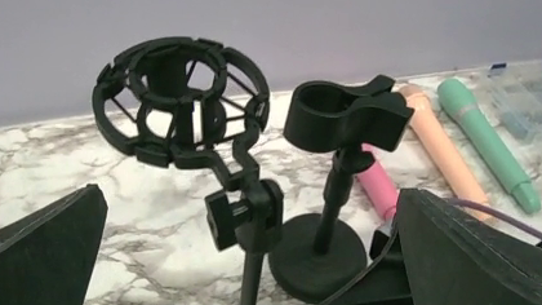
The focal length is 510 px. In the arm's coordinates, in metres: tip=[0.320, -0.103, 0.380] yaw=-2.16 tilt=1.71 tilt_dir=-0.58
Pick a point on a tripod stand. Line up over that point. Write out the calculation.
Tripod stand: at (156, 69)
Going straight down, the gripper lands: below the image
Offset right in the image ≈ -0.056 m
Offset up in the image ≈ 0.142 m
Image right, in the arm's axes = (cos(yaw), sin(yaw)) = (cos(-2.16), sin(-2.16)) = (-0.556, -0.831)
Image up, in the arm's axes = (-sin(yaw), cos(yaw)) = (0.831, -0.556)
Move = offset right × image right + offset up × image up = -0.056 × (-0.556, -0.831) + 0.142 × (0.831, -0.556) = (0.149, -0.032) m
Goal = tip + move = (0.320, -0.103) + (0.149, -0.032) = (0.469, -0.135) m
Length of the move = √(0.149² + (-0.032)²) = 0.152 m
Lined up before moving (within 0.02 m)? 0.152 ≥ 0.02, so no
